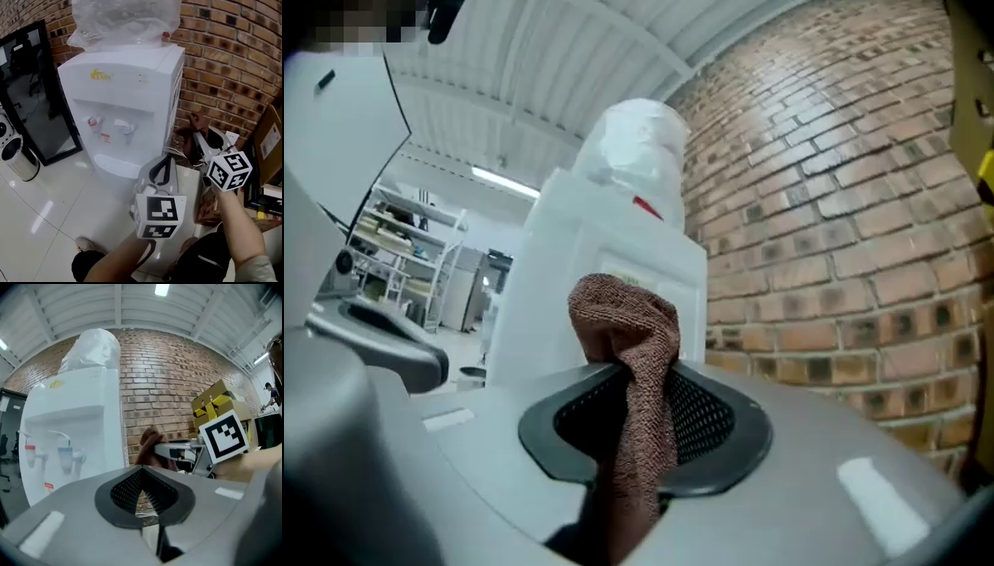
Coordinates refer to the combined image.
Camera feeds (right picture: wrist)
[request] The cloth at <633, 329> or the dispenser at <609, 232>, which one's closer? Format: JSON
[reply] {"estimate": "cloth"}
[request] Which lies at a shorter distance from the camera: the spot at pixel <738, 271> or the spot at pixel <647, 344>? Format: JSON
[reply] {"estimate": "spot at pixel <647, 344>"}
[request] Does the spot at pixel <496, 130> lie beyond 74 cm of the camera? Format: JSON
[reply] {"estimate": true}
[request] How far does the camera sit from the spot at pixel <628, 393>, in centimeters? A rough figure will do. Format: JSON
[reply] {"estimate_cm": 10}
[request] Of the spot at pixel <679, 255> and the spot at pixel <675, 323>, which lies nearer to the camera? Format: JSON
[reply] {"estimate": "spot at pixel <675, 323>"}
